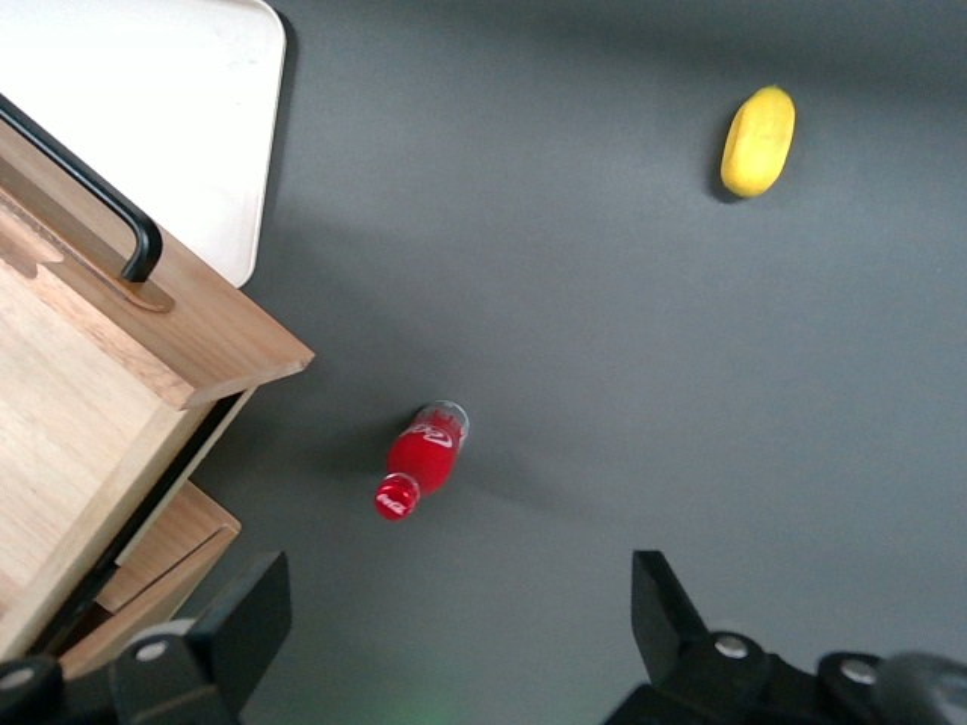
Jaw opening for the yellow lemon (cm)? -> Around 5.1 centimetres.
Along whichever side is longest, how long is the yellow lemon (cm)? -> Around 9.2 centimetres.
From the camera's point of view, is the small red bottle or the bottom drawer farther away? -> The bottom drawer.
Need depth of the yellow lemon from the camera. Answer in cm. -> Around 47.4 centimetres.
